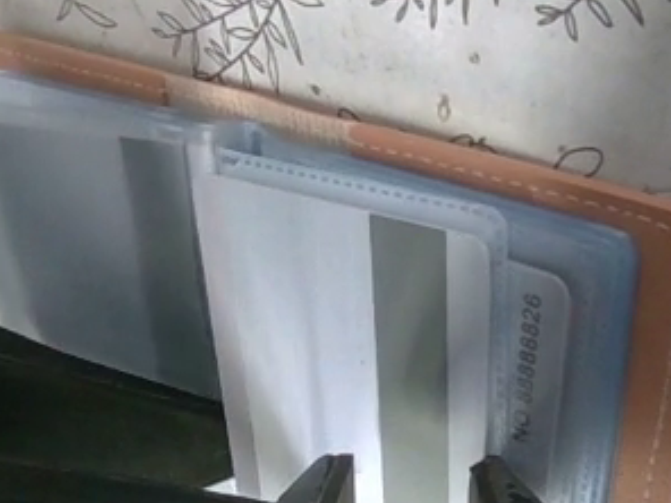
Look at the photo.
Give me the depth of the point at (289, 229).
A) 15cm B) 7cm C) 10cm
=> A) 15cm
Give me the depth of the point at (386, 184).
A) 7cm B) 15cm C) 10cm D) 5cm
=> B) 15cm
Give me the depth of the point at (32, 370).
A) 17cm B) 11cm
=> A) 17cm
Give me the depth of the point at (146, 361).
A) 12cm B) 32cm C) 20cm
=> C) 20cm
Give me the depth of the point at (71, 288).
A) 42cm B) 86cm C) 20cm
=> C) 20cm
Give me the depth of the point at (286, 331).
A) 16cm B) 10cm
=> A) 16cm
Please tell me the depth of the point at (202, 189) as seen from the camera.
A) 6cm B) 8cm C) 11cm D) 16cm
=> D) 16cm
